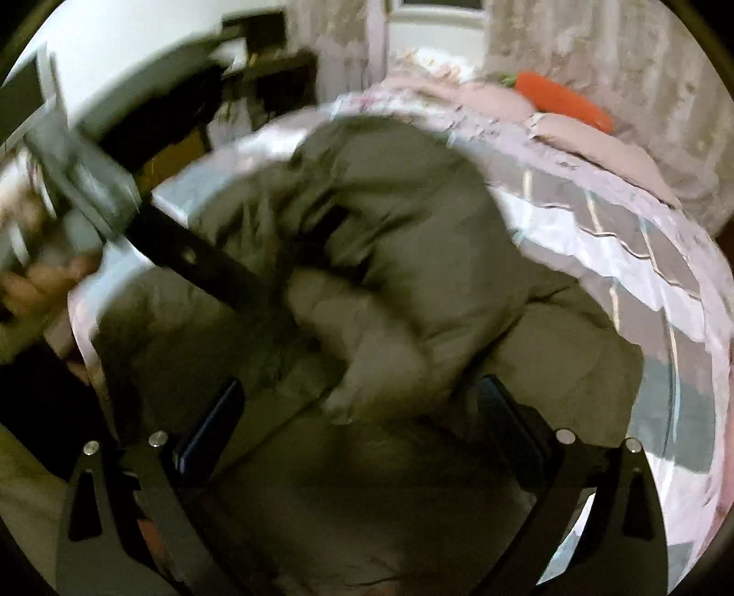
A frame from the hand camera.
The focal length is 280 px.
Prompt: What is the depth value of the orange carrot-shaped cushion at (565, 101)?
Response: Somewhere near 74.8 centimeters.

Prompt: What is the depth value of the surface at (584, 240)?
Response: Somewhere near 42.2 centimeters.

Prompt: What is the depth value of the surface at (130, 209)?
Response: Somewhere near 12.6 centimeters.

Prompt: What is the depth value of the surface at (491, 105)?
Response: Somewhere near 82.9 centimeters.

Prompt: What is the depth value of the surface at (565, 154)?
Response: Somewhere near 68.5 centimeters.

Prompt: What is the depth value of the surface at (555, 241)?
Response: Somewhere near 41.6 centimeters.

